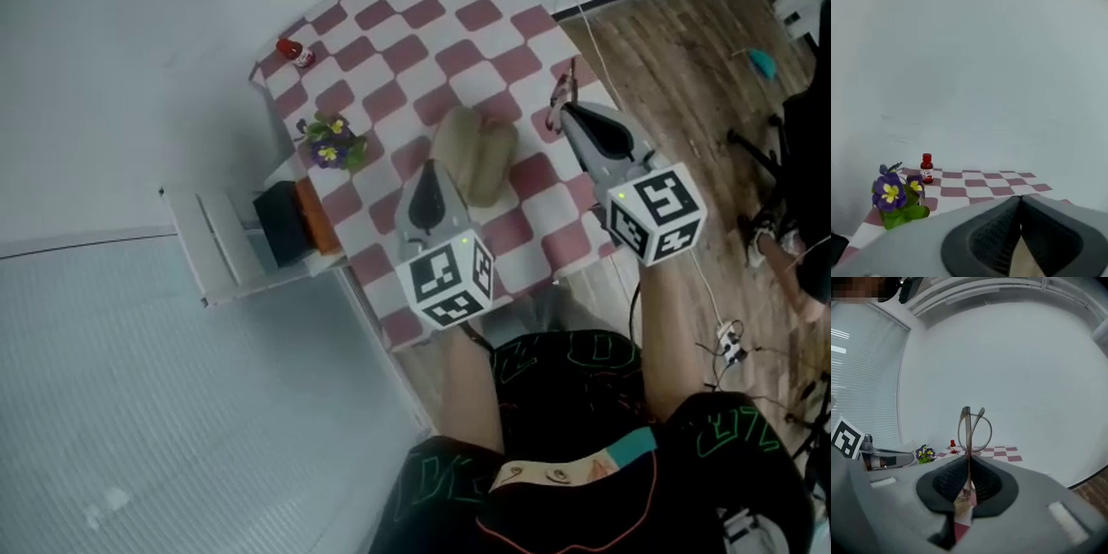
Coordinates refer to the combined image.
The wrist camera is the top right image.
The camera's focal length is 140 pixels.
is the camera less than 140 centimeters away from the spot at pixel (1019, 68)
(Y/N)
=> Y
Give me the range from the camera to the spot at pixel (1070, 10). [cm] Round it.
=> 57 centimeters
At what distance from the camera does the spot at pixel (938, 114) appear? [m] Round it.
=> 0.64 meters
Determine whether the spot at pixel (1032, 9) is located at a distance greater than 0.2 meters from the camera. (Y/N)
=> Y
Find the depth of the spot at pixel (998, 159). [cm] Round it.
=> 69 centimeters
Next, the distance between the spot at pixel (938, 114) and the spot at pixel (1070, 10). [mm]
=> 1103 millimeters
